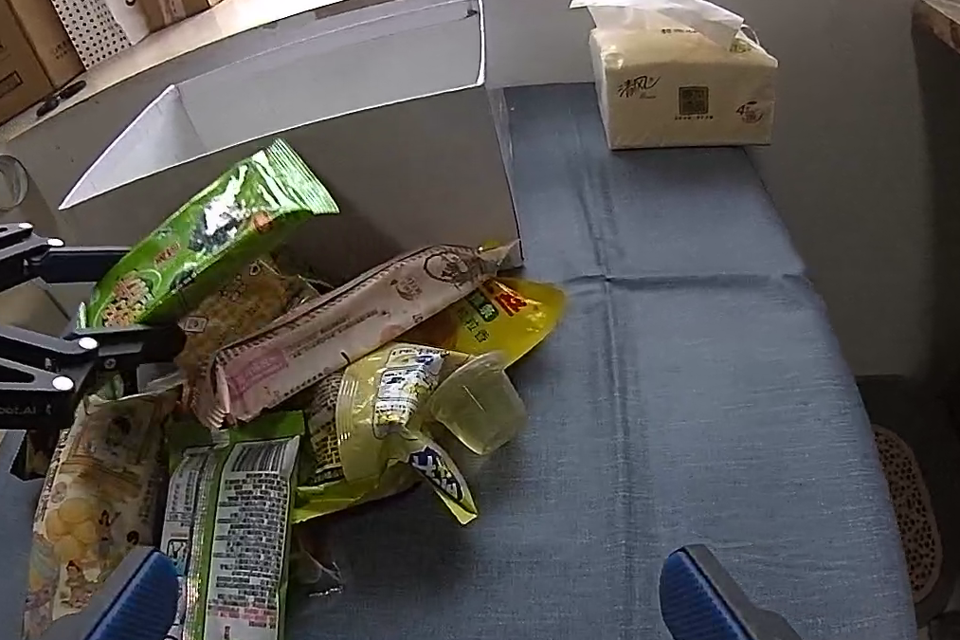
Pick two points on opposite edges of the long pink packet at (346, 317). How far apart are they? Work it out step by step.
Actual size ~ 3.3 cm
Edges: (332, 291), (366, 353)
Size in the image = sqrt((366 - 332)**2 + (353 - 291)**2) = 71 px
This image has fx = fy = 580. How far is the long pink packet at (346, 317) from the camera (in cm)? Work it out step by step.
Distance = focal length * actual size / size in the image = 580 * 3.3 / 71 = 27.0 cm
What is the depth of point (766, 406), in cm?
24.0
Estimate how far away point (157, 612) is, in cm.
9.9
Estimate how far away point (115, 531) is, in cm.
24.9
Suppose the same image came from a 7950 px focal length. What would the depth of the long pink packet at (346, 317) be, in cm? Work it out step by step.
Distance = focal length * actual size / size in the image = 7950 * 3.3 / 71 = 369.5 cm
